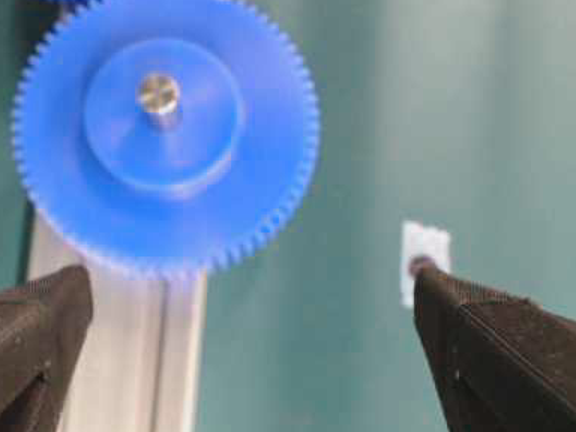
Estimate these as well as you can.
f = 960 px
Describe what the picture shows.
A large blue toothed gear sits on a metal shaft above a green surface, with a pale metallic rail below it, a small white piece to the right, and two dark textured gripper fingers at the lower edges.
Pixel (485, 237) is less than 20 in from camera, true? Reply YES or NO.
YES
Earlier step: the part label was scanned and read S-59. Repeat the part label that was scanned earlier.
S-59
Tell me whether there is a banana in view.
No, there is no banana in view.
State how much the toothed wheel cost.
Can't tell from the photo.
